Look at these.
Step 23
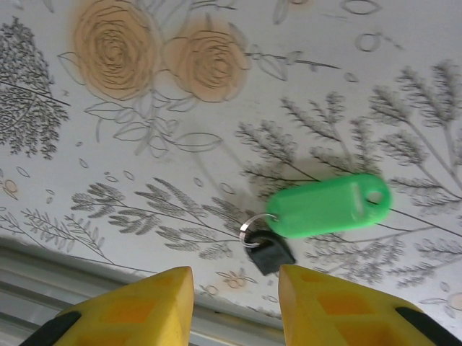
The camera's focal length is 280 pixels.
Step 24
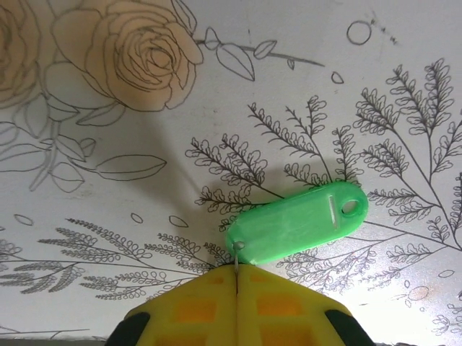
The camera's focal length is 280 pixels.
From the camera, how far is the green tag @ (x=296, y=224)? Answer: 92 mm
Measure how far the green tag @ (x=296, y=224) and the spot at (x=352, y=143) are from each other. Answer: 31 mm
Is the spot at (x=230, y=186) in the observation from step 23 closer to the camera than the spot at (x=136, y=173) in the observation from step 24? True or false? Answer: False
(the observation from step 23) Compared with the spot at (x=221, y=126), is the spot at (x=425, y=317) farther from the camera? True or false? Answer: False
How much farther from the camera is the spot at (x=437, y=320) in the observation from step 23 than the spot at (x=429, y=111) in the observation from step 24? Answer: 37 mm
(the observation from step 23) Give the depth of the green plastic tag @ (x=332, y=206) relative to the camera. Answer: 110 mm
